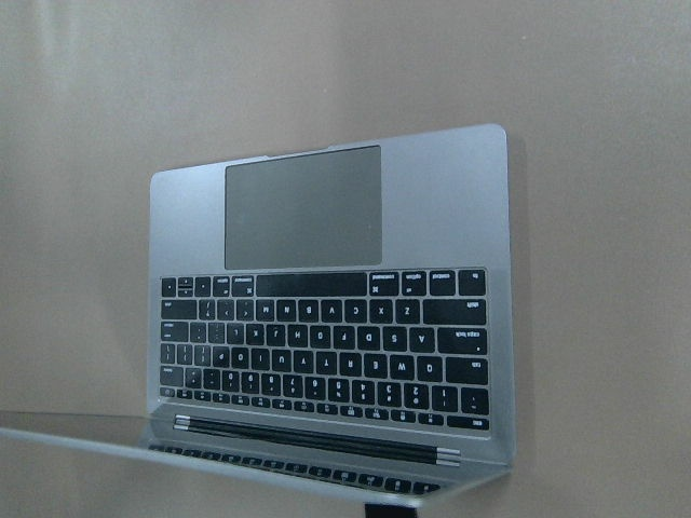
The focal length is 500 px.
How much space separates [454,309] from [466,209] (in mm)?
65

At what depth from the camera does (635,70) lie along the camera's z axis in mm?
294

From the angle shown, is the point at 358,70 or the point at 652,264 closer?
the point at 652,264

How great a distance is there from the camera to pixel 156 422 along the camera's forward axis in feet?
1.40

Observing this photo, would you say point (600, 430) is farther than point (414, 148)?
No

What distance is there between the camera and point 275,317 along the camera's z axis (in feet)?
1.24

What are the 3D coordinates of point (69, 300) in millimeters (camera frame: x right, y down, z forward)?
(-272, 42, 489)

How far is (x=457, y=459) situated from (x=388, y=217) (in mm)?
164

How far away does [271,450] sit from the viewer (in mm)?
364

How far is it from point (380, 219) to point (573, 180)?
125mm

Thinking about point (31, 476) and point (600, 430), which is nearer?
point (600, 430)

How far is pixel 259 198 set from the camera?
39.4 centimetres

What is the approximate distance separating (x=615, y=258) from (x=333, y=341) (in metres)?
0.19

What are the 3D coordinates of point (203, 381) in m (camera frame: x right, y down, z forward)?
(-0.116, 0.101, 0.406)

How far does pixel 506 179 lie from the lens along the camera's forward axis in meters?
0.32

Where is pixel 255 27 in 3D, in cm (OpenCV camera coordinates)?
(-7.6, -19.1, 41.4)

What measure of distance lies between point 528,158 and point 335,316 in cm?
16.8

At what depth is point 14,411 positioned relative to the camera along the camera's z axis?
51.7 centimetres

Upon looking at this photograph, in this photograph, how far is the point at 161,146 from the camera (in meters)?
0.45

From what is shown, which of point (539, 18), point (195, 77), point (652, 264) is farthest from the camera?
point (195, 77)

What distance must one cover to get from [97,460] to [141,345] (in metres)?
0.12

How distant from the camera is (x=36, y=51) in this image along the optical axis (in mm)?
536

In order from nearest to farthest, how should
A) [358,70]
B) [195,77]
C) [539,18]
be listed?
[539,18]
[358,70]
[195,77]
